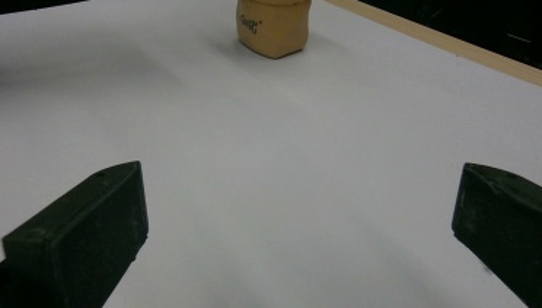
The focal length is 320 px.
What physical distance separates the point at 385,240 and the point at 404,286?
0.028 meters

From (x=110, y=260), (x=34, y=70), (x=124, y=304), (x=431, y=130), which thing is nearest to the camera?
(x=110, y=260)

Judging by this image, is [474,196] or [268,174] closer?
[474,196]

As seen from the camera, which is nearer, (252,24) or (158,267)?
(158,267)

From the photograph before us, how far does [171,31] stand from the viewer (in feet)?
1.284

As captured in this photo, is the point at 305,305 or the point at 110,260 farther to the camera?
the point at 305,305

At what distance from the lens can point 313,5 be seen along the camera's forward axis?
47.6 cm

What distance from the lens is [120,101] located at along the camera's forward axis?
0.924ft

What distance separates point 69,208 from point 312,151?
19.1cm

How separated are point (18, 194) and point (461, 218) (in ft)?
0.806

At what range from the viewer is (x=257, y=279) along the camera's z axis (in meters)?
0.167

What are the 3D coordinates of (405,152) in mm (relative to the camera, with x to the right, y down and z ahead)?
(103, -1, 241)

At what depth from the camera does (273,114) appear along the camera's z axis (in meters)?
0.273

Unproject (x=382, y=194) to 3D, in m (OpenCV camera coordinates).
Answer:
(0.074, 0.027, 0.210)

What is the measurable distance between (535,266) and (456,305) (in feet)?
0.362

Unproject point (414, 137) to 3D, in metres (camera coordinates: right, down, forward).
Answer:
(0.116, -0.013, 0.254)

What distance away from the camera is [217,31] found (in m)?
0.396

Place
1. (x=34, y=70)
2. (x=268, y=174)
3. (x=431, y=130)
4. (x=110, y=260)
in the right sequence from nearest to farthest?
(x=110, y=260)
(x=268, y=174)
(x=431, y=130)
(x=34, y=70)

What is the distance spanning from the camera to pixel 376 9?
52.7 centimetres

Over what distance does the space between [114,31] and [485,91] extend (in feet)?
1.379

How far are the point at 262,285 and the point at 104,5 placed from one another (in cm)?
46.3

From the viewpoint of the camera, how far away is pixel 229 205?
0.661 ft

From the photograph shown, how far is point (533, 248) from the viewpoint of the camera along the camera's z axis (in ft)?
0.224
